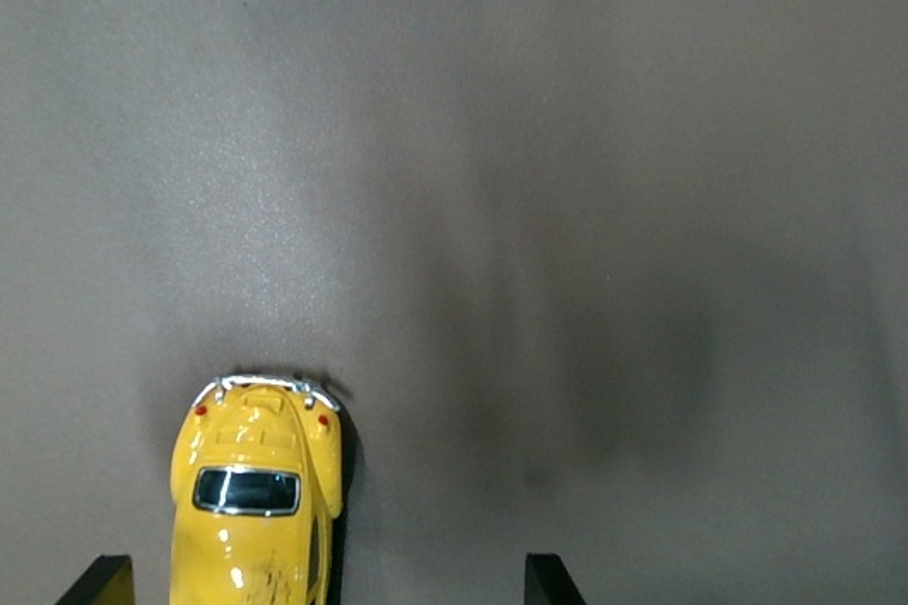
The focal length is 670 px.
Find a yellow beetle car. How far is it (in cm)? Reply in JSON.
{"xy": [255, 467], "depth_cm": 16.0}
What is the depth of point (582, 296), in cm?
17.9
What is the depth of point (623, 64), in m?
0.169
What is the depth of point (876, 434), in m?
0.183
